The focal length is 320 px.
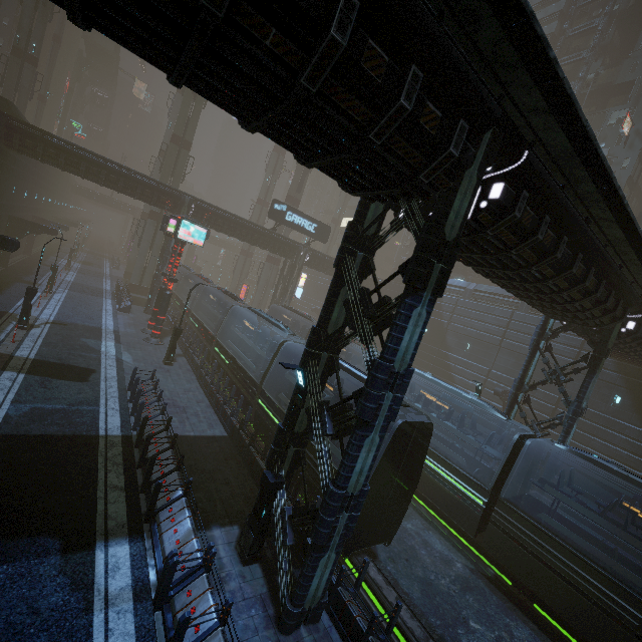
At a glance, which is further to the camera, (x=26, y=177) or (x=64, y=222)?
(x=64, y=222)

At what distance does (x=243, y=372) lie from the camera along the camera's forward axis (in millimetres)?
18438

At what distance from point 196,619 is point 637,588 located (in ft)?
48.7

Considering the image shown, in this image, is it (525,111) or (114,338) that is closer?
(525,111)

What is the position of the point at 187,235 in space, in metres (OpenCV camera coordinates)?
(-9.54, -6.11, 22.86)

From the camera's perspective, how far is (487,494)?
13320 millimetres

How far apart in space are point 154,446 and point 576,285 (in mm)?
15311

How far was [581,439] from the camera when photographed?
975 inches

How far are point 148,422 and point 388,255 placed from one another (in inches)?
2616

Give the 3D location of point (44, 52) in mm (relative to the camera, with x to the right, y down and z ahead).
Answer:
(-57360, -55694, 66625)

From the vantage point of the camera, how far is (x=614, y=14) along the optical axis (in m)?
40.9

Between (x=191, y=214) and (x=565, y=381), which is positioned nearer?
(x=565, y=381)

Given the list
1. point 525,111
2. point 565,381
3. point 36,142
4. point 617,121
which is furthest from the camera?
point 617,121

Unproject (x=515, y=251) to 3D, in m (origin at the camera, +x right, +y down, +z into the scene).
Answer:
(4.97, -1.79, 8.23)

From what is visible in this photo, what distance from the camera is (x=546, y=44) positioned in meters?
4.60

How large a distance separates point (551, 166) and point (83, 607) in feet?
45.5

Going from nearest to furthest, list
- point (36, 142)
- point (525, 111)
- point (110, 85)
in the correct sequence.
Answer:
point (525, 111) → point (36, 142) → point (110, 85)

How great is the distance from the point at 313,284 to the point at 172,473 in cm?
5002

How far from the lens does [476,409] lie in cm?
3155

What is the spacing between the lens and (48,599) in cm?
650

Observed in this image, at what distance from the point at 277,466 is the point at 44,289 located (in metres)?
30.5

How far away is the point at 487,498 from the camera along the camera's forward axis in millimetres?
13289

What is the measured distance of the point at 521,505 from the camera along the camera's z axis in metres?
14.5
